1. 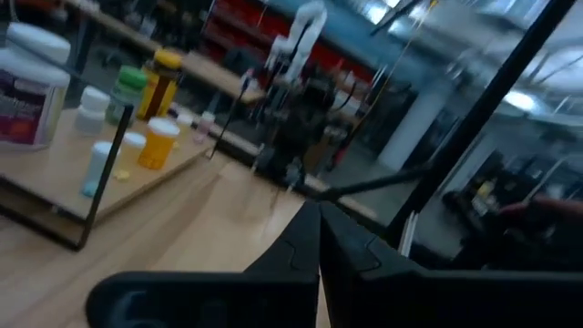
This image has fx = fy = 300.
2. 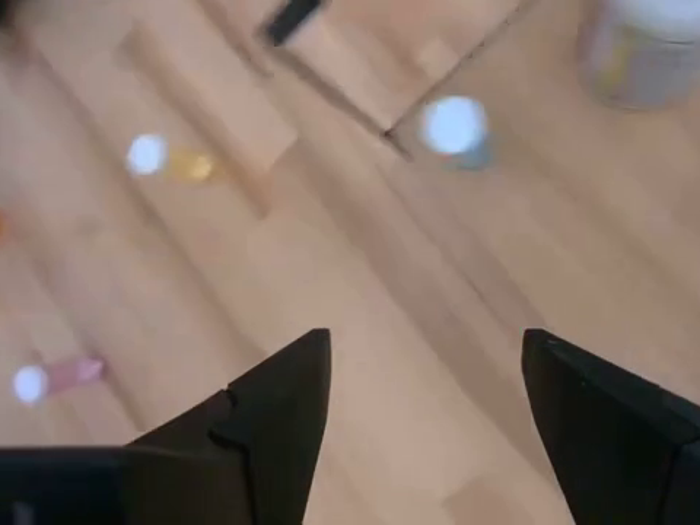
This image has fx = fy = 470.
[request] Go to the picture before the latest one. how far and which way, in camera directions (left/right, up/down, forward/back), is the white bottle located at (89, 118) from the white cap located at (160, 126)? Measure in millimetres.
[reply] 98 mm to the left, 9 mm up, 13 mm back
